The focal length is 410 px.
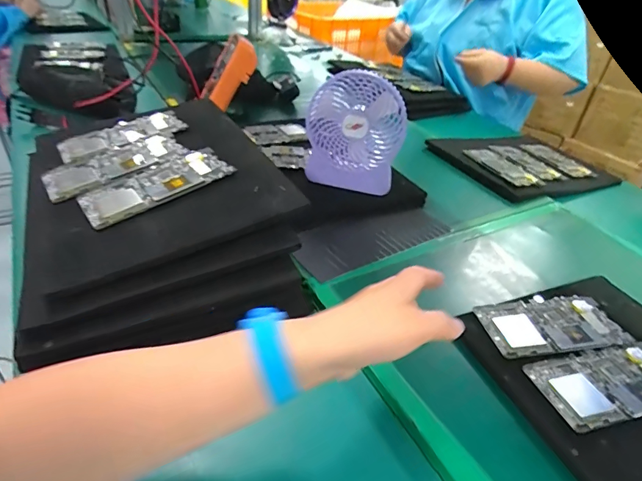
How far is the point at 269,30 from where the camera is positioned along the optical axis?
1244mm

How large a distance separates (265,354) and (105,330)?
0.162 m

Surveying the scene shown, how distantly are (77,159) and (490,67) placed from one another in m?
0.818

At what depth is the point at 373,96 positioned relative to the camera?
531 millimetres

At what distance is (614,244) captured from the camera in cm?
63.9

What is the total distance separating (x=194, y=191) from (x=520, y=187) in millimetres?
520

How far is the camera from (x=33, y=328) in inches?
12.91

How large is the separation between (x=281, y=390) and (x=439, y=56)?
3.220 ft

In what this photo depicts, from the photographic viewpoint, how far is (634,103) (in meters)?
1.121

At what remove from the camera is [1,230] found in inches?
57.35

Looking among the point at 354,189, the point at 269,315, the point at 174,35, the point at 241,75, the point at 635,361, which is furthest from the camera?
the point at 174,35

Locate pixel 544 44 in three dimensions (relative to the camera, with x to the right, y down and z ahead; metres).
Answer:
(0.500, -0.439, 0.919)

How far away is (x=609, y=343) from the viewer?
0.423 metres

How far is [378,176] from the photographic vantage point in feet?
1.969

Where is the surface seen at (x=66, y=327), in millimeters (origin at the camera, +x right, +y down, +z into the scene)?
(-209, 72, 338)

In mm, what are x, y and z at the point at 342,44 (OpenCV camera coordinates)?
(79, -737, 1547)

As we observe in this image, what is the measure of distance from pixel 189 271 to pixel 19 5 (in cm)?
109.7

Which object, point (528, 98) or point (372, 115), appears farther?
point (528, 98)

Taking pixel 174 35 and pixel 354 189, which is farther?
pixel 174 35

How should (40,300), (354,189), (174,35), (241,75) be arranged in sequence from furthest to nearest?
(174,35) → (241,75) → (354,189) → (40,300)

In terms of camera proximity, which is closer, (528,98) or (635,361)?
(635,361)

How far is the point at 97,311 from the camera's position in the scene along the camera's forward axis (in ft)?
1.138

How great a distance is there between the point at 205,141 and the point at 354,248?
246mm
